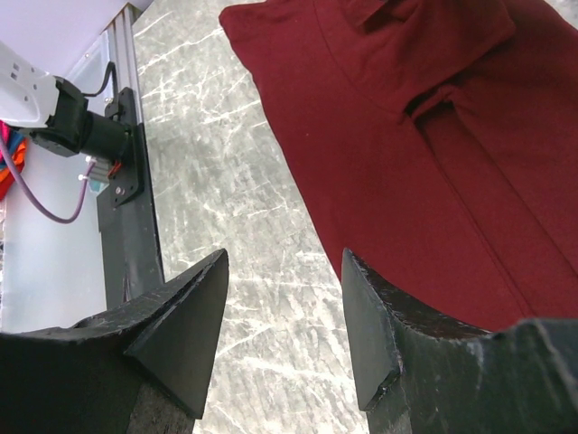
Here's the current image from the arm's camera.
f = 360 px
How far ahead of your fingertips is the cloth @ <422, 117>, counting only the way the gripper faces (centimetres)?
About 16.9 centimetres.
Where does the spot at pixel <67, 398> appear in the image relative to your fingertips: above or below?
The spot at pixel <67, 398> appears below the fingertips in the image.
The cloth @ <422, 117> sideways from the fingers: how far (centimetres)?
Probably 10.8 centimetres right.
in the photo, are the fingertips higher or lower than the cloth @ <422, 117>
In the photo, the fingertips appear lower than the cloth @ <422, 117>.
